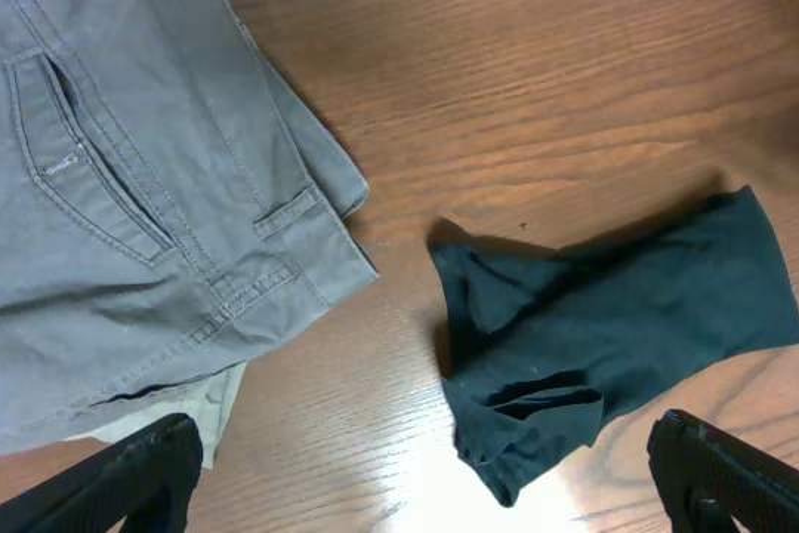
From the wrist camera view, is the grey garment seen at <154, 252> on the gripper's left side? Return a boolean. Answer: True
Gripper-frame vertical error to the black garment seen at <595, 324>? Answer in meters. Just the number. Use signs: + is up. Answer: -0.108
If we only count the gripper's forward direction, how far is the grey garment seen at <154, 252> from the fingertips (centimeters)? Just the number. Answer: 17.2
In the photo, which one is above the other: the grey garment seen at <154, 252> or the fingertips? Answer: The grey garment seen at <154, 252>
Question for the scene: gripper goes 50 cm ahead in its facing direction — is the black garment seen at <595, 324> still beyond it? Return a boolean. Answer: False
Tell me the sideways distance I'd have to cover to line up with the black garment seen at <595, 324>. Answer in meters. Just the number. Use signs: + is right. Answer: +0.116
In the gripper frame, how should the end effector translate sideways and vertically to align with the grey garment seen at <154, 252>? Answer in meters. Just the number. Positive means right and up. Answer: (-0.152, -0.038)
